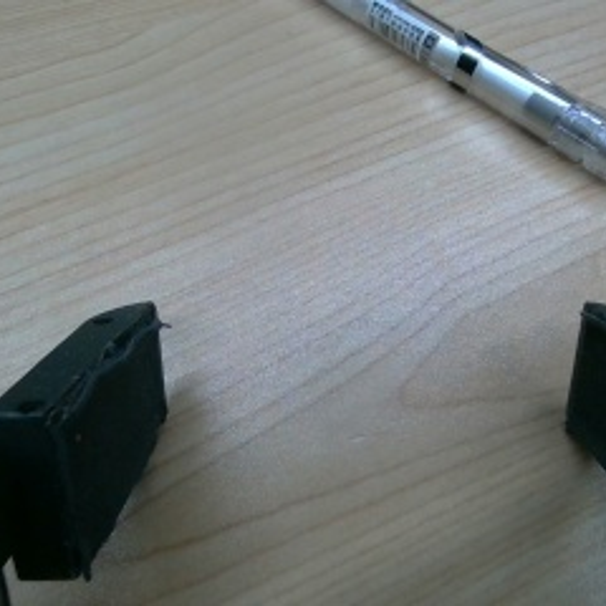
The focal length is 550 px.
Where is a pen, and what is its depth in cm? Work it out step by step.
Position in the image: (498, 82)
Edges: (490, 106), (517, 64)
Size in the image = sqrt((517 - 490)^2 + (106 - 64)^2) = 50 px
Physical size: about 1.2 cm
Depth = focal length * physical size / size in the image = 550 * 1.2 / 50 = 13.2 cm
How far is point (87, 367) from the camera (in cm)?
6.9
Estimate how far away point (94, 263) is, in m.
0.120
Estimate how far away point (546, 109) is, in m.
0.131
